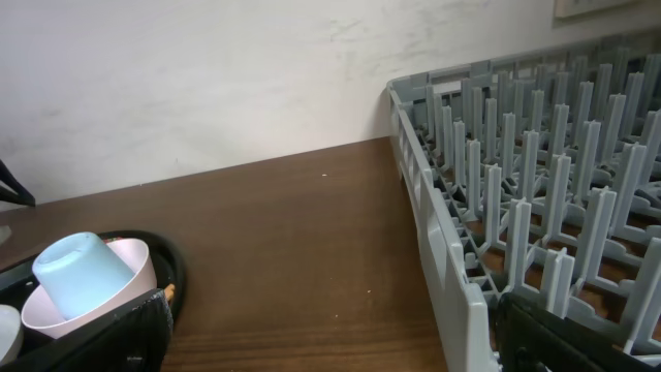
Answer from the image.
Of left or right, which half of the picture lacks the cup?
Right
Relative to the gripper in the camera image, which side does the cup occupy, left or right?
Left
